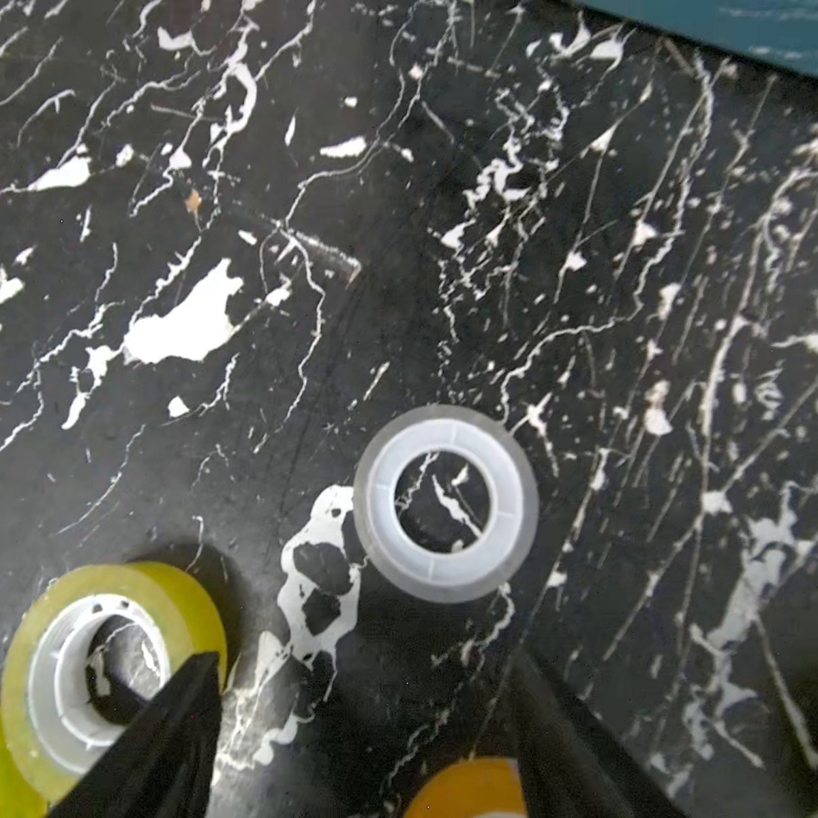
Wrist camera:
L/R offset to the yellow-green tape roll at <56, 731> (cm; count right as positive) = -7.4
